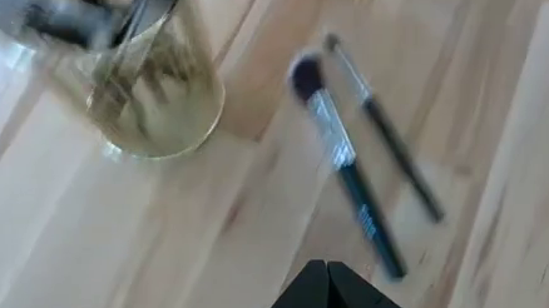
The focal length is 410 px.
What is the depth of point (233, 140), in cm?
23.9
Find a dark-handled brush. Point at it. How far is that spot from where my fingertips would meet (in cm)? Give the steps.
Where the fingertips would meet: pixel (332, 284), depth ≈ 11.0 cm
Dark-handled brush: pixel (371, 107), depth ≈ 24.4 cm
Ahead = object depth - fingertip depth = 24.4 - 11.0 = 13.4 cm
Right of the fingertips ≈ 3.6 cm
Down from the fingertips ≈ -8.3 cm
Total distance = √(ahead² + right² + down²) = √(13.4² + 3.6² + (-8.3)²) = 16.2 cm
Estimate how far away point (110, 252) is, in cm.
22.1
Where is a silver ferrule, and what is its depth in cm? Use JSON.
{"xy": [321, 104], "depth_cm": 23.7}
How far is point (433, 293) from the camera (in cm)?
22.2
